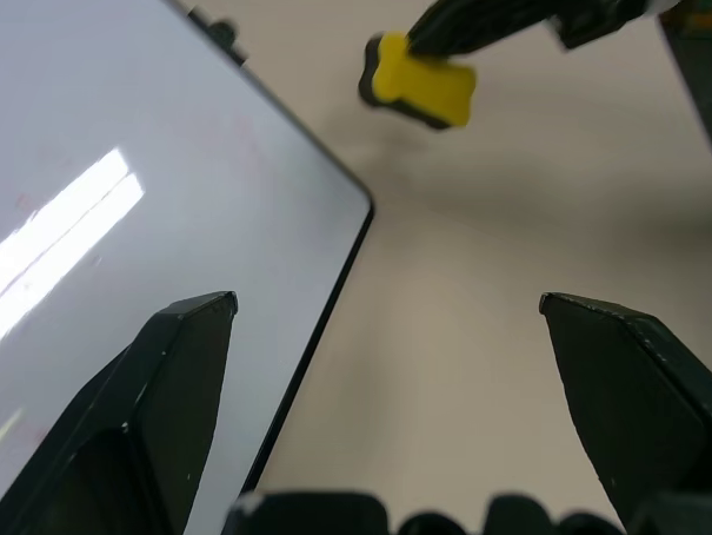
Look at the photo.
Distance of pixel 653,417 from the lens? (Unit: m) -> 0.068m
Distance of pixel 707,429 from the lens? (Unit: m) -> 0.060m
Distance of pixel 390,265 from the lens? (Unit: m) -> 0.253m
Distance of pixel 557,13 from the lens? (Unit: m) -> 0.211m
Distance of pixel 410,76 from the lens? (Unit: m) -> 0.228m
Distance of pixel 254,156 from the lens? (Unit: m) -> 0.226m
